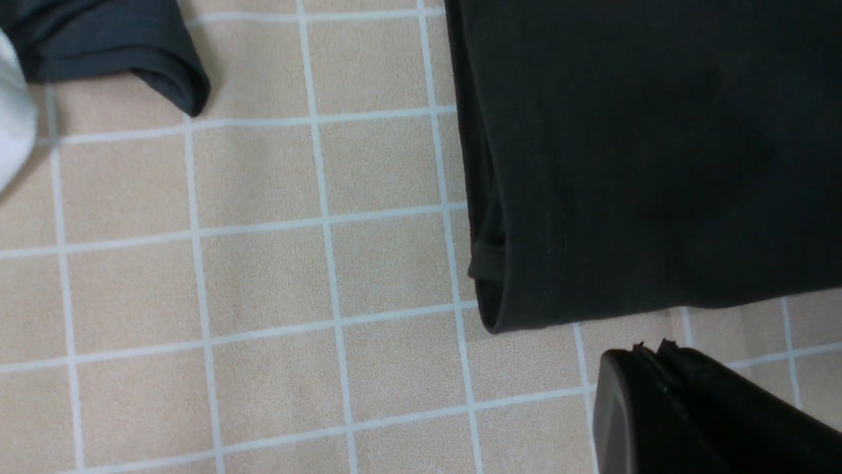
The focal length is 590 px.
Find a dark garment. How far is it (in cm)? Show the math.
Pixel: (131, 52)
Edge pixels: (19, 58), (199, 58)
Size in pixels = 199 − 19 = 180 px
Actual size ≈ 6.3 cm
Distance = focal length × actual size ÷ size in pixels = 590 × 6.3 ÷ 180 = 20.6 cm
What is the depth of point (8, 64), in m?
0.202
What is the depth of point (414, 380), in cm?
22.8
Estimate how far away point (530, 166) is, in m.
0.206
